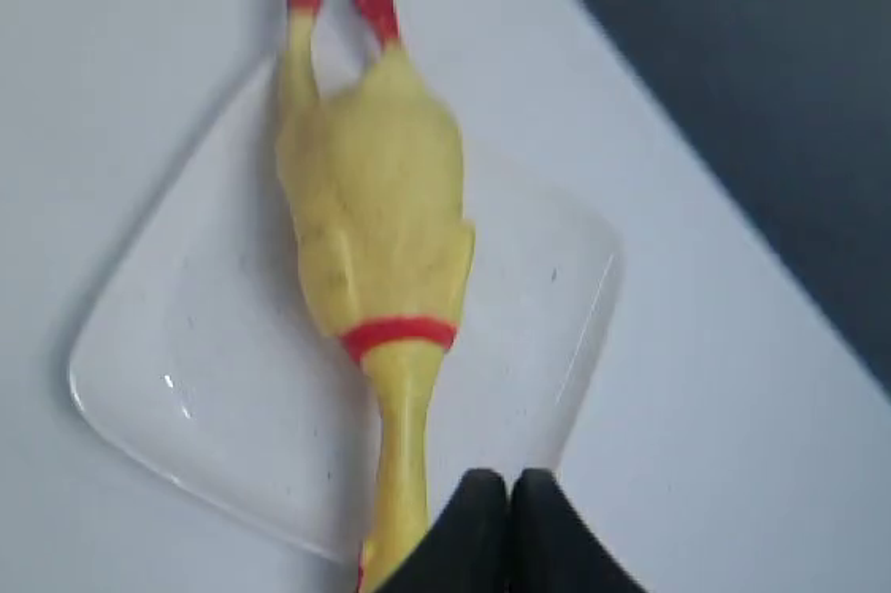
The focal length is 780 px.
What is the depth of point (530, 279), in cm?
44.7
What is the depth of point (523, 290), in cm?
44.5
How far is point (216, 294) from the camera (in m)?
0.387
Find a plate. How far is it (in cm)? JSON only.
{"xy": [184, 365], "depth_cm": 37.4}
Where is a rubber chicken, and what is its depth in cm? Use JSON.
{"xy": [382, 222], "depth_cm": 34.0}
